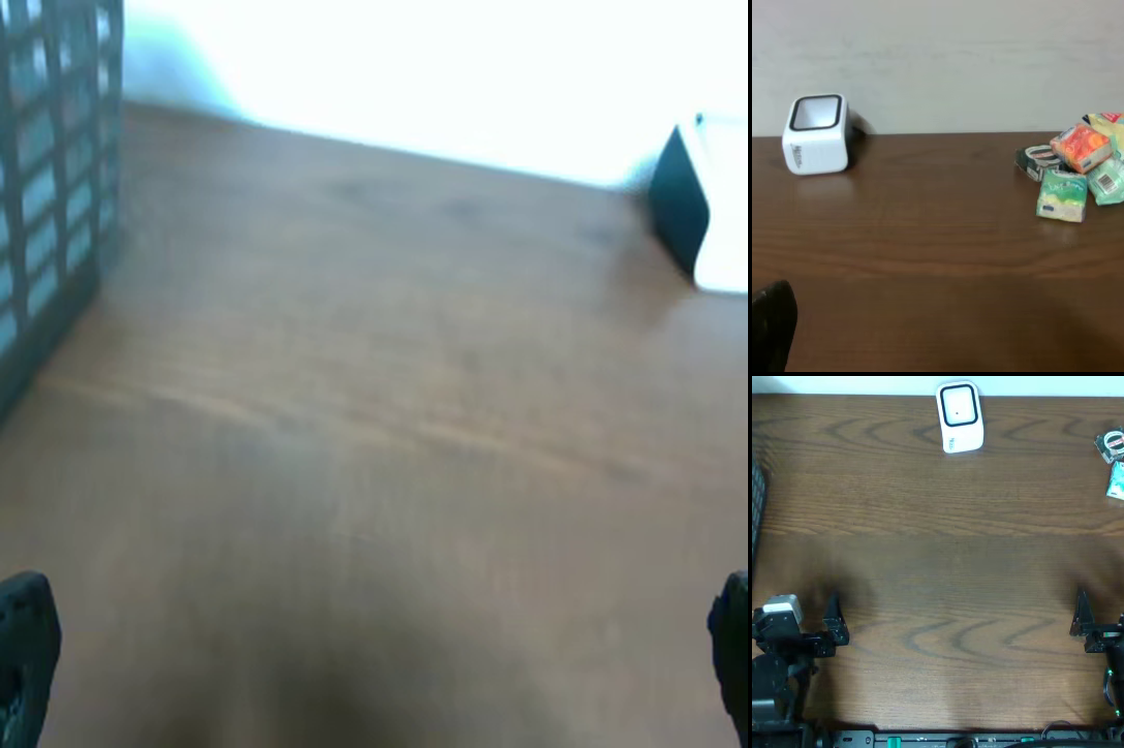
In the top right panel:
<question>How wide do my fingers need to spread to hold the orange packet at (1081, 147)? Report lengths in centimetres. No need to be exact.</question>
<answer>About 6cm.</answer>
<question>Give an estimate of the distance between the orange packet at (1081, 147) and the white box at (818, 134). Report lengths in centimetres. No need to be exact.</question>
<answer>36cm or so.</answer>
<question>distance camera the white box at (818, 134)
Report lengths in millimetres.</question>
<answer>Depth: 471mm.</answer>
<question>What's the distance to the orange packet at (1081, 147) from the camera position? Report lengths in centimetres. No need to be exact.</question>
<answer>Depth: 43cm.</answer>
